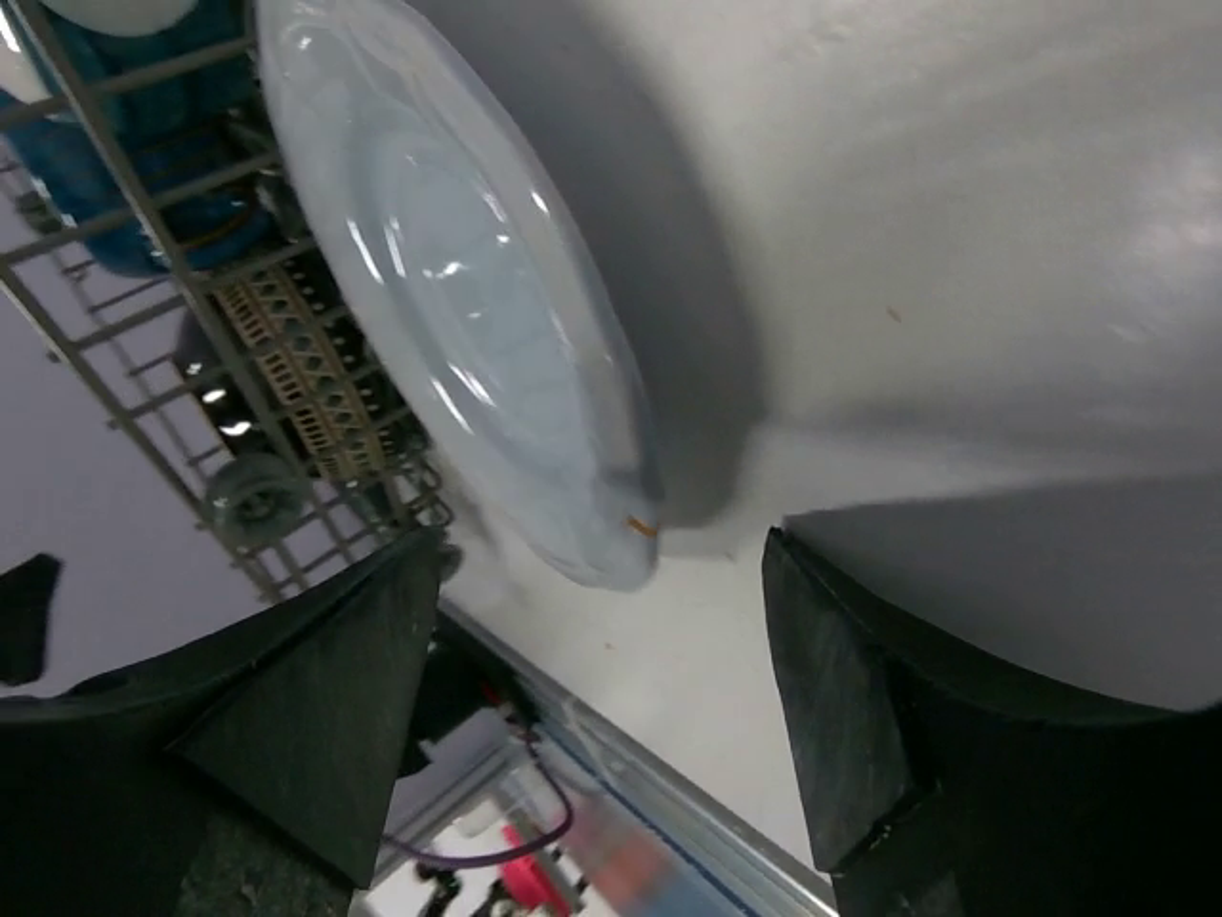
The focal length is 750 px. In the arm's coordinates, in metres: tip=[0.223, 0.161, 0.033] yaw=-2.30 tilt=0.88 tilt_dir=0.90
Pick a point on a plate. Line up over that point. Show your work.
Plate: at (443, 228)
Where the gripper would land: (620, 532)
Gap right in the image: about -0.088 m
Gap up in the image: about 0.016 m
Image right, in the arm's axes = (cos(yaw), sin(yaw)) = (cos(-2.30), sin(-2.30)) = (-0.666, -0.746)
Image up, in the arm's axes = (-sin(yaw), cos(yaw)) = (0.746, -0.666)
Move = gap right * image right + gap up * image up = -0.088 * (-0.666, -0.746) + 0.016 * (0.746, -0.666) = (0.071, 0.055) m
New position = tip + move = (0.223, 0.161) + (0.071, 0.055) = (0.294, 0.216) m
Distance to move = sqrt(0.071^2 + 0.055^2) = 0.090 m
Lined up before the move (within 0.02 m)? 0.090 >= 0.02, so no
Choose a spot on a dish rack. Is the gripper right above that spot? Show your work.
Dish rack: at (222, 354)
Where the gripper would land: (620, 532)
Gap right in the image: about -0.147 m
Gap up in the image: about -0.035 m, ignoring height (the point only appears above the landing spot because of the viewpoint)
Image right, in the arm's axes = (cos(yaw), sin(yaw)) = (cos(-2.30), sin(-2.30)) = (-0.666, -0.746)
Image up, in the arm's axes = (-sin(yaw), cos(yaw)) = (0.746, -0.666)
Move = gap right * image right + gap up * image up = -0.147 * (-0.666, -0.746) + (-0.035) * (0.746, -0.666) = (0.072, 0.133) m
New position = tip + move = (0.223, 0.161) + (0.072, 0.133) = (0.295, 0.294) m
Distance to move = sqrt(0.072^2 + 0.133^2) = 0.151 m
Lined up (within 0.02 m)? 0.151 >= 0.02, so no
